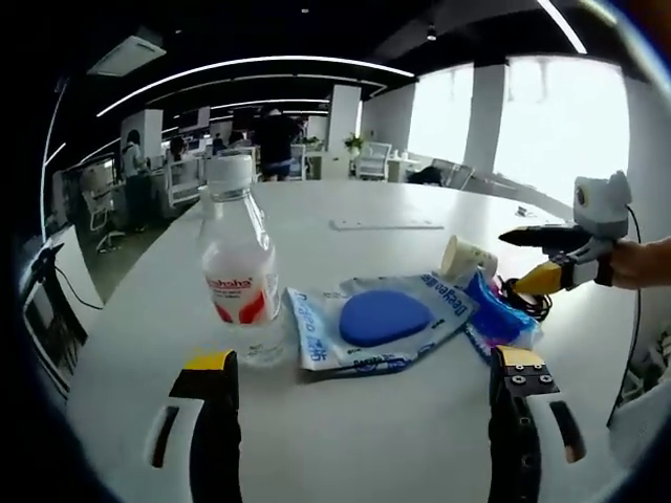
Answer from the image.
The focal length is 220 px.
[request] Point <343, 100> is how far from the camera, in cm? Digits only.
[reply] 460.9
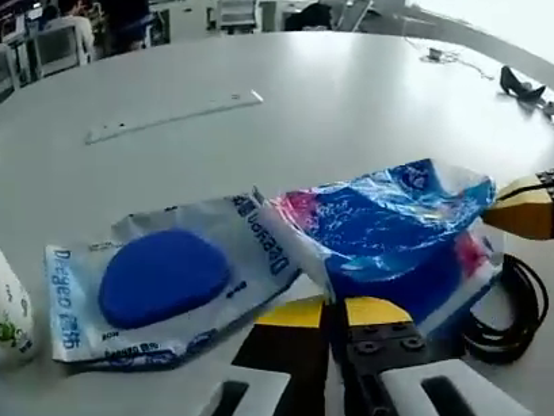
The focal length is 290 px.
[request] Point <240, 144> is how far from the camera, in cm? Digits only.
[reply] 35.8
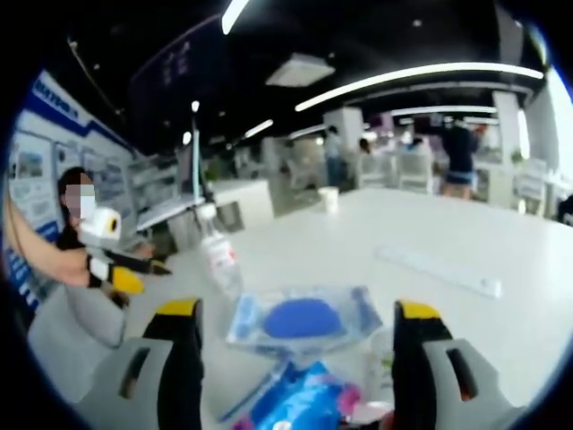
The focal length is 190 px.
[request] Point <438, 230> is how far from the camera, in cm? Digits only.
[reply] 42.8
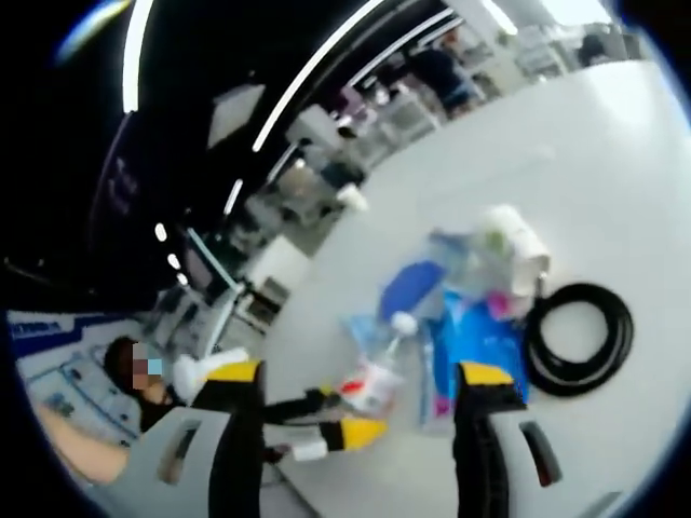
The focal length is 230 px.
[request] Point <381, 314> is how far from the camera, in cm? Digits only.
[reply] 32.7
